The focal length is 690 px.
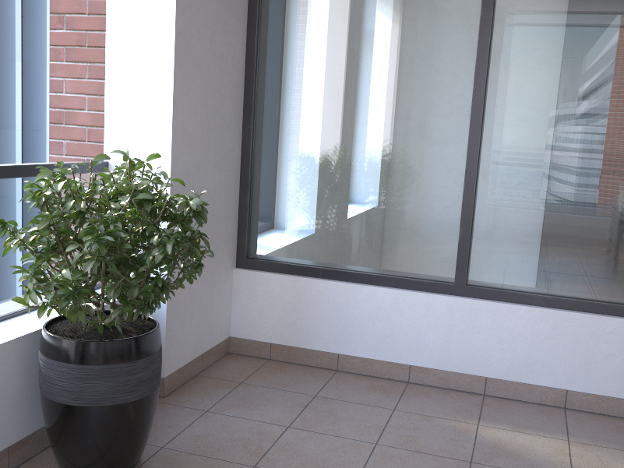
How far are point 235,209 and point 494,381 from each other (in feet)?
5.50

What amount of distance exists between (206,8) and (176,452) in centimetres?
203

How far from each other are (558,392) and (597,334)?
359 mm

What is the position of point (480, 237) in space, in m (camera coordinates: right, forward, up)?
(0.87, 3.56, -0.02)

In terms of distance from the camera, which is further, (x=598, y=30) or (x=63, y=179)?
(x=598, y=30)

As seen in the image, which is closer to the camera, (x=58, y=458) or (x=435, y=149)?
(x=58, y=458)

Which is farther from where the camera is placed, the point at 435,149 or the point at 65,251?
the point at 435,149

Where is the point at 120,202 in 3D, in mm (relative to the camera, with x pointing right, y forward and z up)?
(-705, 2556, 117)

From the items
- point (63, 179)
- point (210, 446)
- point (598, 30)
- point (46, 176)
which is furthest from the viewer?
point (598, 30)

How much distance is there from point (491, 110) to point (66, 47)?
207 cm

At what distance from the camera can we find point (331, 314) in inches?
149

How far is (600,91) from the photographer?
3.30m

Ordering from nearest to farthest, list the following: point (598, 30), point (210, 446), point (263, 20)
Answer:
1. point (210, 446)
2. point (598, 30)
3. point (263, 20)

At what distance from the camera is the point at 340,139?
12.2 feet

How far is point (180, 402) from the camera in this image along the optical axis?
10.7 ft

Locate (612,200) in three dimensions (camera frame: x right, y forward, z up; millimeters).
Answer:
(1465, 3344, 163)

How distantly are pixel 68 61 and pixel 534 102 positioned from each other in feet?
7.37

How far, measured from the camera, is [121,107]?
10.4 feet

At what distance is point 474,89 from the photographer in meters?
3.45

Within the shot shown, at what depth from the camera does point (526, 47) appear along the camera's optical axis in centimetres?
338

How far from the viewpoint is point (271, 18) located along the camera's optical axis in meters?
3.75

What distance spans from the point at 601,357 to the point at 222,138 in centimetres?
221

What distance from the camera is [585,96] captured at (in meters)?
3.33
